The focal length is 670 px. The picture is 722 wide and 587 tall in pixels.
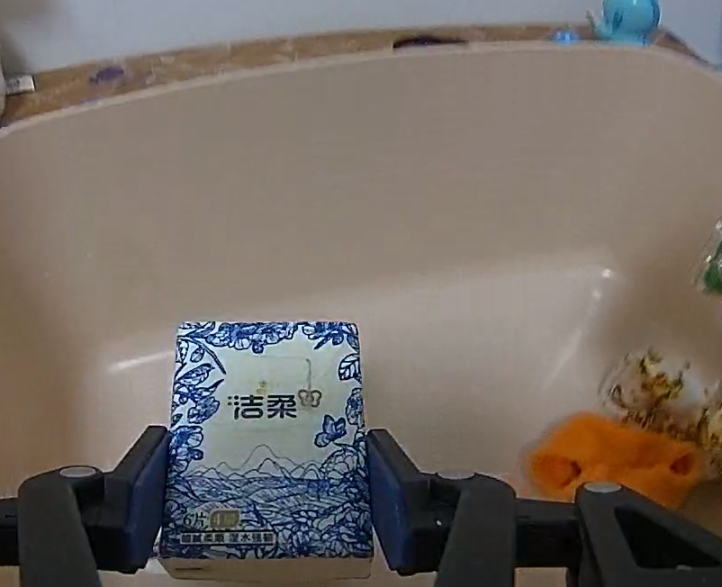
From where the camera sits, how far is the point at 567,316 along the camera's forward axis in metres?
0.299

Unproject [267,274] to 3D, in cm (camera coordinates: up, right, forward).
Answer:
(0.8, -3.8, 27.0)

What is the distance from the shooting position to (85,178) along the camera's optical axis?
21.5 cm

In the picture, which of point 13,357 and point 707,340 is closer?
point 13,357

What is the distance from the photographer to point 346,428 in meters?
0.147

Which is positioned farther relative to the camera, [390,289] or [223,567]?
[390,289]

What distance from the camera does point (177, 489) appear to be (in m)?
0.135

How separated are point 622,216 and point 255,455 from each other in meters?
0.221

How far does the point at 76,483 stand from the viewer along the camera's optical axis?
98 millimetres

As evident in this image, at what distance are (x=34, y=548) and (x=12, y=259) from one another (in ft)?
0.542

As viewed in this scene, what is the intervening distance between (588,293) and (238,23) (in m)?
0.341

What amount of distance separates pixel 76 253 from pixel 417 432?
5.76 inches

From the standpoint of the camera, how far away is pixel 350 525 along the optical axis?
0.439 ft

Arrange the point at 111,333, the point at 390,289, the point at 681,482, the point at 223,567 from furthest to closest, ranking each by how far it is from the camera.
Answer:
1. the point at 390,289
2. the point at 111,333
3. the point at 681,482
4. the point at 223,567

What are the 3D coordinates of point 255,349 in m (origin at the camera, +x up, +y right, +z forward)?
(-0.013, -0.025, 0.157)

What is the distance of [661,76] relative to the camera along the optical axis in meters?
0.247

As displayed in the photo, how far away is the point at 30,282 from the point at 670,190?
0.869ft

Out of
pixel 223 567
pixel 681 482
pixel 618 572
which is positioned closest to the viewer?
pixel 618 572

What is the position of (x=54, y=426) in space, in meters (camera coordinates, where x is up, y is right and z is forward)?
(-0.051, -0.115, 0.232)

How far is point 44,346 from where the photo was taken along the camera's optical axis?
235mm

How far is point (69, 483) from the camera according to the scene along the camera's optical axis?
9.5 centimetres

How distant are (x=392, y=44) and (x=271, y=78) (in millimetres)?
313

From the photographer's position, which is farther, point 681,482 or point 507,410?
point 507,410
